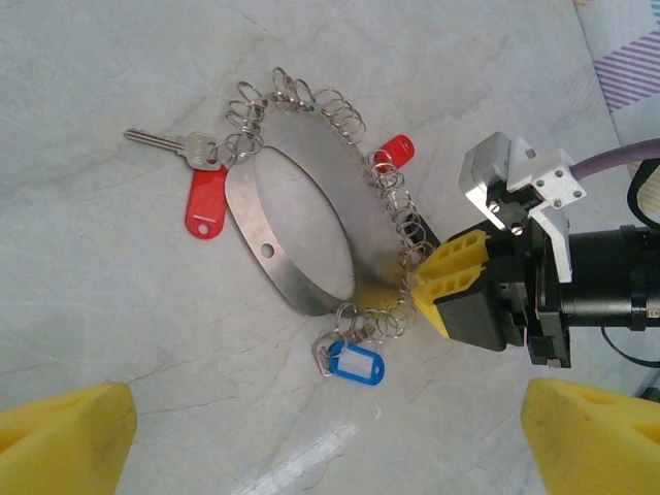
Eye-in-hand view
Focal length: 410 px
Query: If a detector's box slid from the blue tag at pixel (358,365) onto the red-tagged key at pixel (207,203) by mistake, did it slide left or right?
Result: left
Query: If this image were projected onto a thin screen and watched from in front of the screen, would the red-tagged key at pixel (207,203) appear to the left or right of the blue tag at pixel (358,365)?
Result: left
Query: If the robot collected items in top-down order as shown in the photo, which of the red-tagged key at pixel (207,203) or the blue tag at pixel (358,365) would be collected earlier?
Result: the red-tagged key
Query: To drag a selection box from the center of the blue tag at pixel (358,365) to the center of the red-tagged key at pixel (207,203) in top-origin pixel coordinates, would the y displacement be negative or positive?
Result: negative
